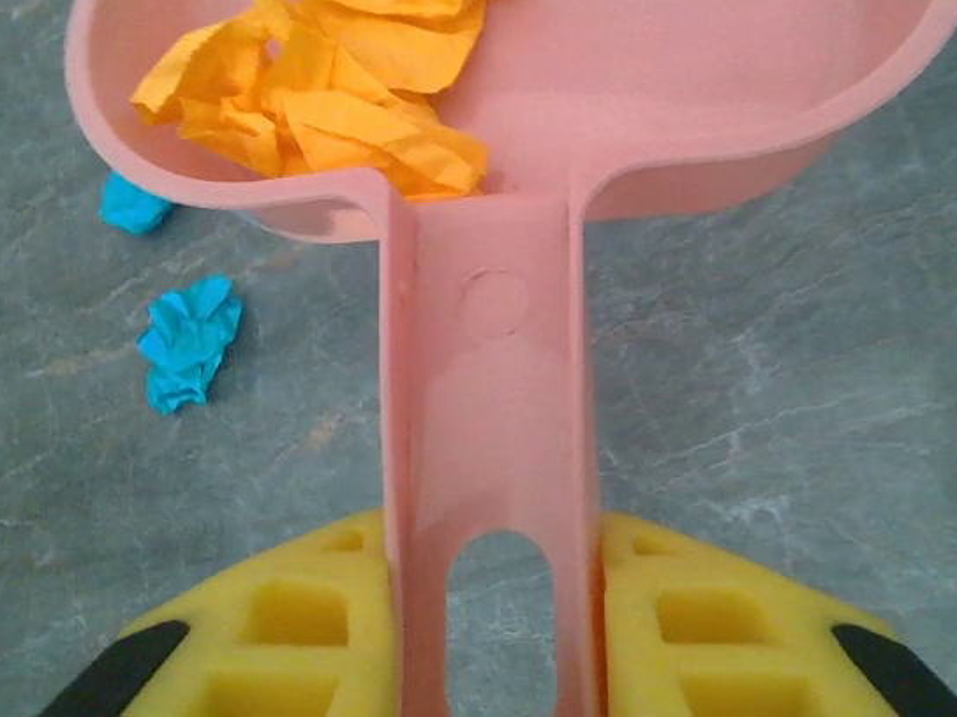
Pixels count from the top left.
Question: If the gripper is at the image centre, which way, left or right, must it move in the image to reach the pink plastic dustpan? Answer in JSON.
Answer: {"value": "right"}

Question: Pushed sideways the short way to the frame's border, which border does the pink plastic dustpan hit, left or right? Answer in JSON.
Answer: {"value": "right"}

